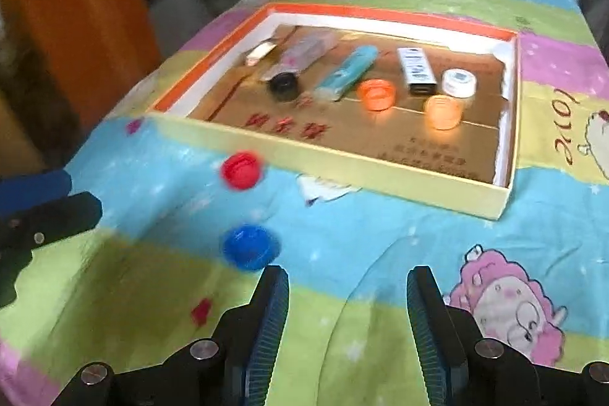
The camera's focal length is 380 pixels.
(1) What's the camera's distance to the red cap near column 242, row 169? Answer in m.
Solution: Roughly 0.28 m
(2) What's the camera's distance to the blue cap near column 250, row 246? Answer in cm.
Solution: Roughly 24 cm
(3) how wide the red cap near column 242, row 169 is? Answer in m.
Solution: Roughly 0.03 m
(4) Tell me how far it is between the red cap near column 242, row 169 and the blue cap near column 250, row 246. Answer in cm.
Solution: Roughly 7 cm
